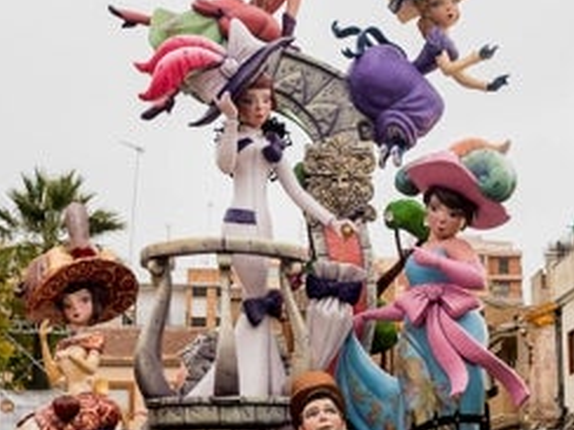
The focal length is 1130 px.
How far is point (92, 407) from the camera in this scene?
8.96 metres

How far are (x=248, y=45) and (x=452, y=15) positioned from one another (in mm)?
2797

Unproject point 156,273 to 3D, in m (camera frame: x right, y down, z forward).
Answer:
(-1.12, 0.51, 9.69)

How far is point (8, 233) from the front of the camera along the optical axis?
89.1 ft

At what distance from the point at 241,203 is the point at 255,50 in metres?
1.58

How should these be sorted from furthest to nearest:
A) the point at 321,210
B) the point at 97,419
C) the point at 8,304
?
the point at 8,304 → the point at 321,210 → the point at 97,419

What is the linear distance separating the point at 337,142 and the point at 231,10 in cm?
180

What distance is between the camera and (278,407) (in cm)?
901

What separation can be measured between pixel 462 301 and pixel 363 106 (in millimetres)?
3277

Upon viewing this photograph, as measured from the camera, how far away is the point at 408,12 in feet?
43.3

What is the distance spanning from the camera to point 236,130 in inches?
409

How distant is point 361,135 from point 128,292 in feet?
12.3

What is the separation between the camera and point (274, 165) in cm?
1054

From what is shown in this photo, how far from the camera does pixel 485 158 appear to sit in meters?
9.86

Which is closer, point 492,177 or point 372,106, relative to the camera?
point 492,177

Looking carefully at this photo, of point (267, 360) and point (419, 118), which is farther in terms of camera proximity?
point (419, 118)

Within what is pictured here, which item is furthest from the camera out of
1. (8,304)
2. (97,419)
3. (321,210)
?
(8,304)

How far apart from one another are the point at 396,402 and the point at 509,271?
3351 centimetres

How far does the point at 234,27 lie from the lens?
36.4ft

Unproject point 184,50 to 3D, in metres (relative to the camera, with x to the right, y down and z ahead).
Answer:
(-0.93, -1.49, 10.32)

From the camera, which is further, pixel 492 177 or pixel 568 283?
pixel 568 283

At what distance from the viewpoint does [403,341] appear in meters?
9.87

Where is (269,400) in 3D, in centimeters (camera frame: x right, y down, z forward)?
(-14, 149, 900)
